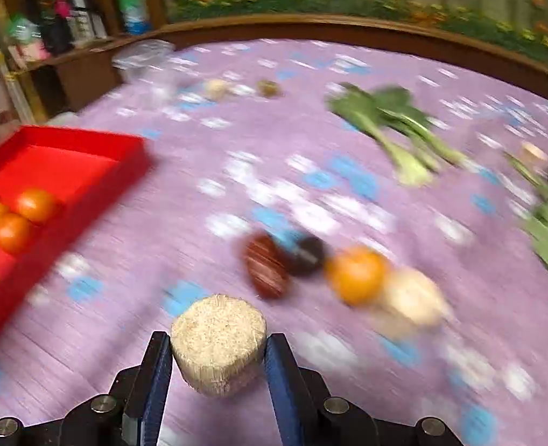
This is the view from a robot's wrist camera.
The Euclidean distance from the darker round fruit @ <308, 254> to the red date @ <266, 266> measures 2.6 centimetres.
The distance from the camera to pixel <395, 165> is 28.1 centimetres.
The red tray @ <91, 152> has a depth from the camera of 31.9 centimetres.
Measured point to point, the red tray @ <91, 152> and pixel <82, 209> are 12.8 centimetres apart.
